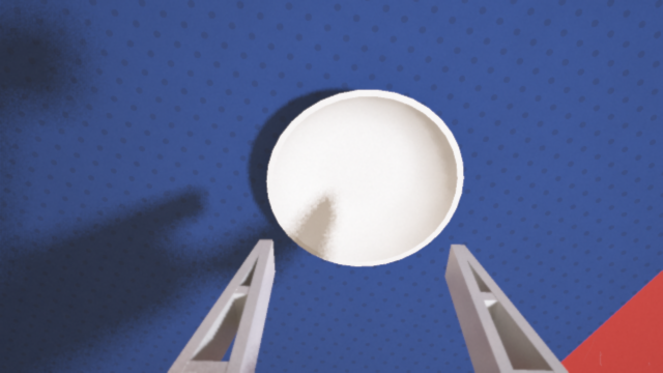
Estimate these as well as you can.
Question: What is the projected distance from the fingertips to the bowl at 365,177 along the approach direction (mm)? No need to be exact. Leave out the unit.
Answer: 91

Question: Find the distance between point 49,211 and the camera. Report lengths in mm. No need to be exact. Leave out the unit.
Answer: 258

Question: Along the approach direction, how far is point 46,179 past the fingertips (mm)? No need to be exact. Leave out the unit.
Answer: 90

